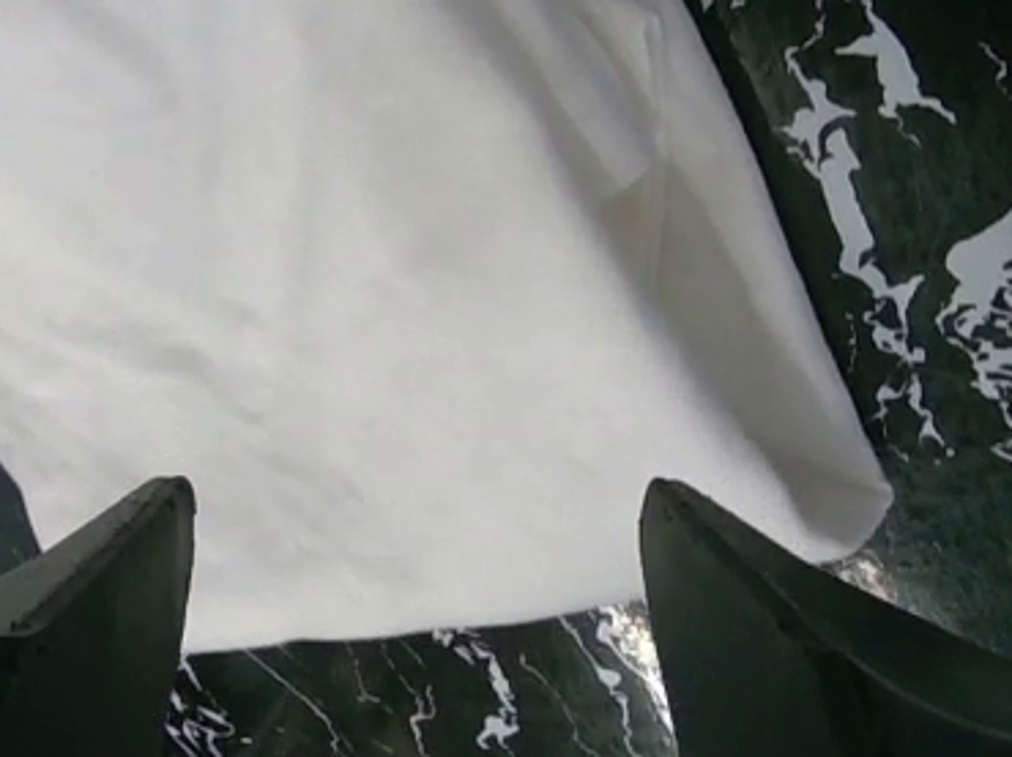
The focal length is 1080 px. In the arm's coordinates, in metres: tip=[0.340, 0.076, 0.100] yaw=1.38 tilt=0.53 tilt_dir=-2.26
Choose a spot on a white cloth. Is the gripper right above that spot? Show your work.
White cloth: pixel (225, 64)
Spot straight below the gripper: (566, 302)
Gap right in the image ≈ -0.074 m
Gap up in the image ≈ 0.030 m
Image right, in the arm's axes = (cos(yaw), sin(yaw)) = (cos(1.38), sin(1.38)) = (0.190, 0.982)
Image up, in the arm's axes = (-sin(yaw), cos(yaw)) = (-0.982, 0.190)
Move = gap right × image right + gap up × image up = -0.074 × (0.190, 0.982) + 0.030 × (-0.982, 0.190) = (-0.044, -0.067) m
New position = tip + move = (0.340, 0.076) + (-0.044, -0.067) = (0.296, 0.009) m
Length of the move = √((-0.044)² + (-0.067)²) = 0.080 m
Lined up (within 0.02 m)? 0.080 ≥ 0.02, so no
